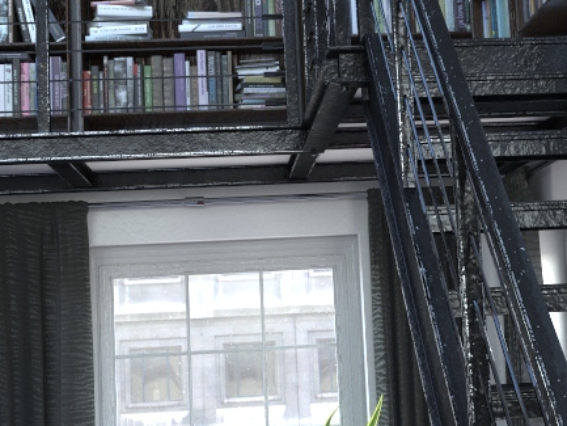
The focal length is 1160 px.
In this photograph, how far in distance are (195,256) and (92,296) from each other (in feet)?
1.53

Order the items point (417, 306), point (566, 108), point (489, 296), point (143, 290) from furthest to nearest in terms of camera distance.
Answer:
1. point (143, 290)
2. point (566, 108)
3. point (417, 306)
4. point (489, 296)

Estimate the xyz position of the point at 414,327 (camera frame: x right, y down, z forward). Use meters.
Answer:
(0.26, 0.22, 2.29)

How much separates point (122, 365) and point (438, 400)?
305 centimetres

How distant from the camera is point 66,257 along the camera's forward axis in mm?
4784

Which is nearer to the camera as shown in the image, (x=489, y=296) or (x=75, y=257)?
(x=489, y=296)

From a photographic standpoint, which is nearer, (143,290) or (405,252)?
(405,252)

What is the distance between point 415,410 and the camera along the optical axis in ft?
15.6

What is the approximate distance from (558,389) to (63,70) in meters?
3.66

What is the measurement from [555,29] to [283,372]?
212 centimetres

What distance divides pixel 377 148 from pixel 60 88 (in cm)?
226

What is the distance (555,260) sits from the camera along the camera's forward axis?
4.63 meters

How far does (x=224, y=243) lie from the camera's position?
16.6 ft

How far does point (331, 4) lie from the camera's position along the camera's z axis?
9.71ft

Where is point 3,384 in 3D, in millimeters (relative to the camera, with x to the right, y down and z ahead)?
(-1105, 676, 4700)

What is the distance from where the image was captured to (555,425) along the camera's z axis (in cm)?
129

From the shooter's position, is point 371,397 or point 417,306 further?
point 371,397

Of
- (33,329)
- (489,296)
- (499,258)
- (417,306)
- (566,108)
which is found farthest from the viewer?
(33,329)

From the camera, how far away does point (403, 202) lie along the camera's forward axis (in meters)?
2.31

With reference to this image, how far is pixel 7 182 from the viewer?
486 cm

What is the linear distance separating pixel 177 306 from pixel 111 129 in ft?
2.64

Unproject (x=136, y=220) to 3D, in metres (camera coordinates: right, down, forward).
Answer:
(-0.61, 0.03, 4.92)

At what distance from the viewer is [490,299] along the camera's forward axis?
1.66m
